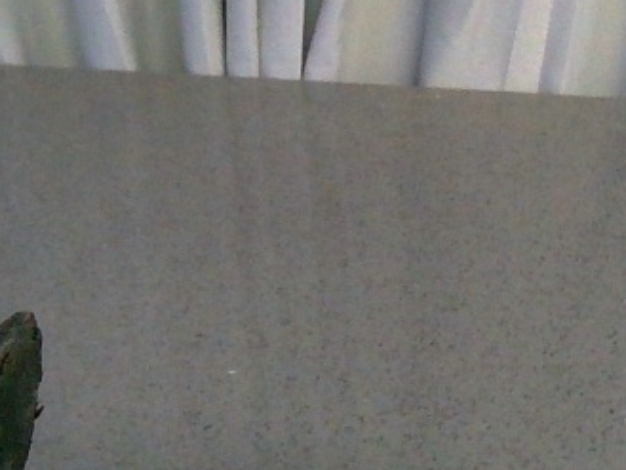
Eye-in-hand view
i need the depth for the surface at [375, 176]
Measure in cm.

~57 cm

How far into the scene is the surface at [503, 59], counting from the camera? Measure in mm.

~642 mm

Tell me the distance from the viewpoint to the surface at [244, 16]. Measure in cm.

~66 cm

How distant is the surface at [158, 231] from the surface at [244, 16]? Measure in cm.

~24 cm

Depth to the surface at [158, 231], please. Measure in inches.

~20 in

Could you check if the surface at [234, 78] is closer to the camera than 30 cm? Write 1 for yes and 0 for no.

0

